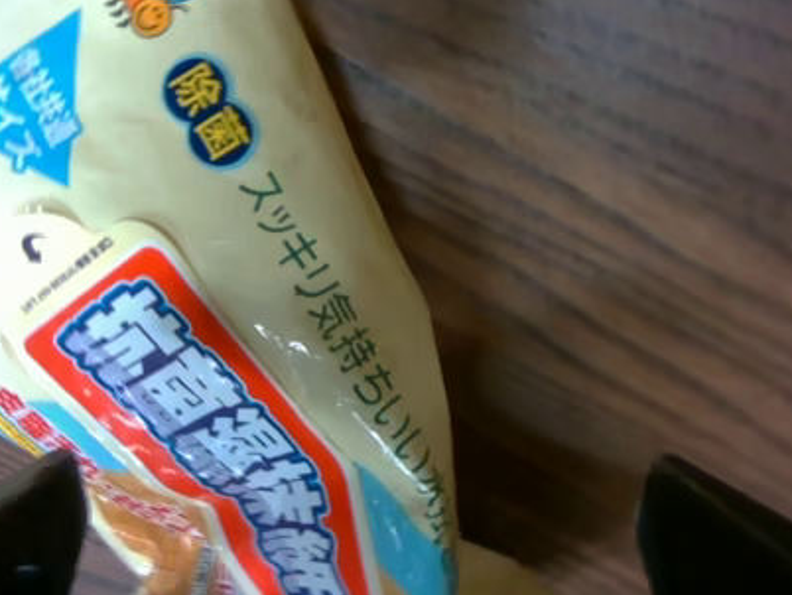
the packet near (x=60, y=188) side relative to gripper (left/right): left
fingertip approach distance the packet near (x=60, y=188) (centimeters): 3.6
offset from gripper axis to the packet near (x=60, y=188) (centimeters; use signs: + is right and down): (-5.4, -3.4)
